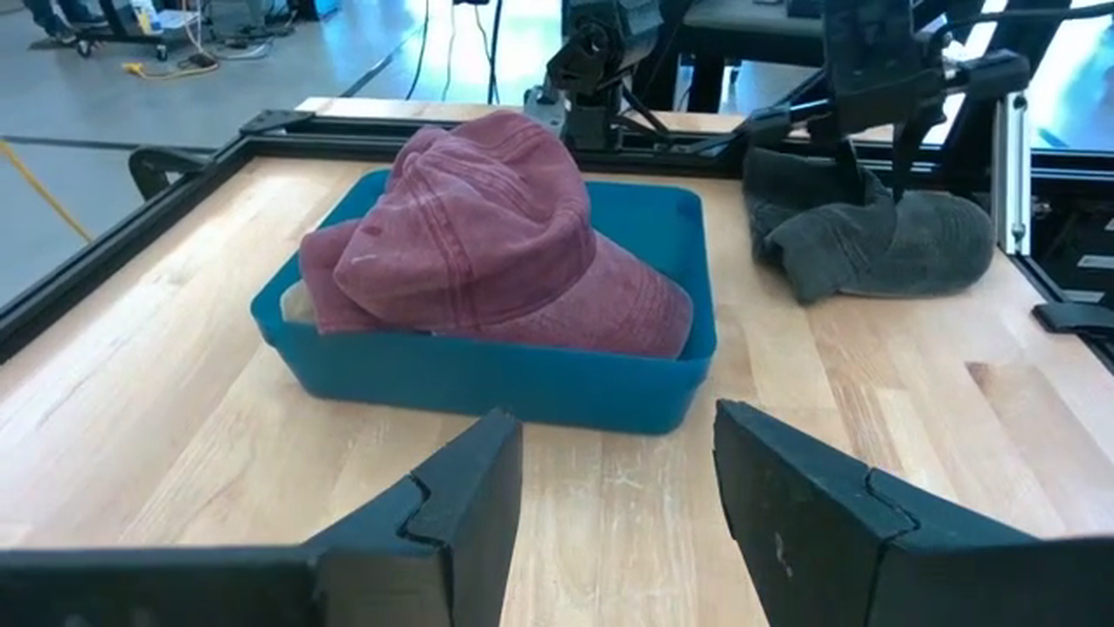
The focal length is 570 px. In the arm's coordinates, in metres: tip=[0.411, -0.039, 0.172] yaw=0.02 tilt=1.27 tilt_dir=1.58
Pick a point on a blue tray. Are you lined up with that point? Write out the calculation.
Blue tray: at (523, 375)
Spot straight below the gripper: below the picture
Gap right in the picture ≈ -0.027 m
Gap up in the picture ≈ 0.145 m
Picture right, in the arm's axes = (cos(yaw), sin(yaw)) = (cos(0.02), sin(0.02)) = (1.000, 0.020)
Picture up, in the arm's axes = (-sin(yaw), cos(yaw)) = (-0.020, 1.000)
Move = gap right × picture right + gap up × picture up = -0.027 × (1.000, 0.020) + 0.145 × (-0.020, 1.000) = (-0.030, 0.144) m
New position = tip + move = (0.411, -0.039) + (-0.030, 0.144) = (0.381, 0.105) m
Length of the move = √((-0.030)² + 0.144²) = 0.147 m
Lined up (within 0.02 m)? 0.147 ≥ 0.02, so no
